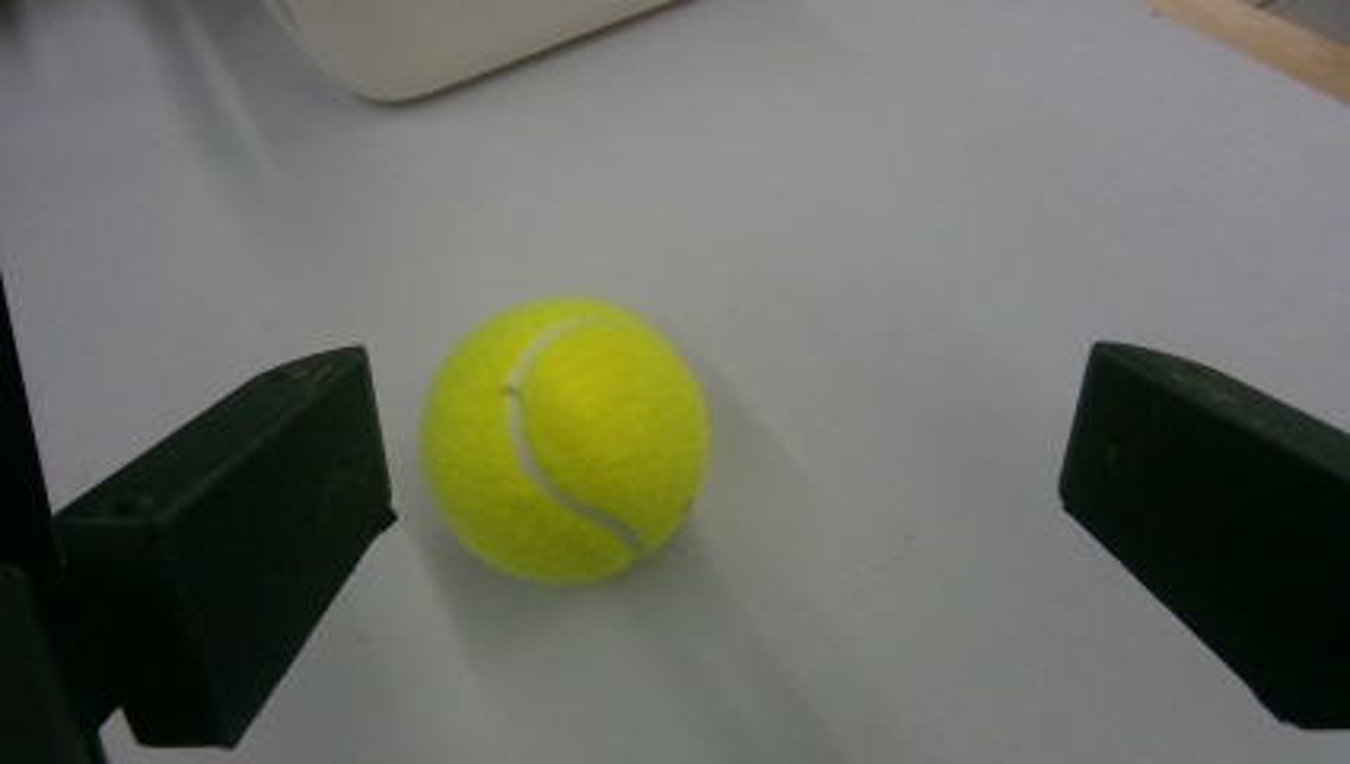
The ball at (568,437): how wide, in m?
roughly 0.061 m
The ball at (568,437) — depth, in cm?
roughly 13.6 cm
